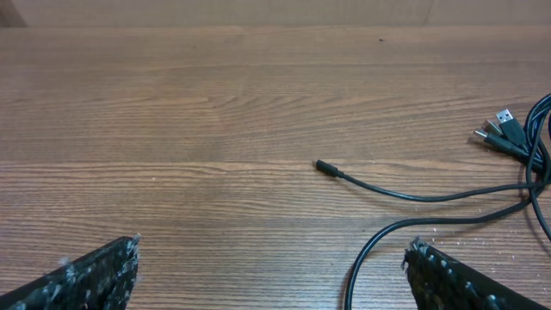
Operator: side-to-side offset of the USB plug seen at (x=510, y=125) from fingertips
Robot: 25.6 cm to the right.
Operator: Along the approach axis only, how far from the fingertips to the USB plug seen at (x=510, y=125)?
Robot: 21.7 cm.
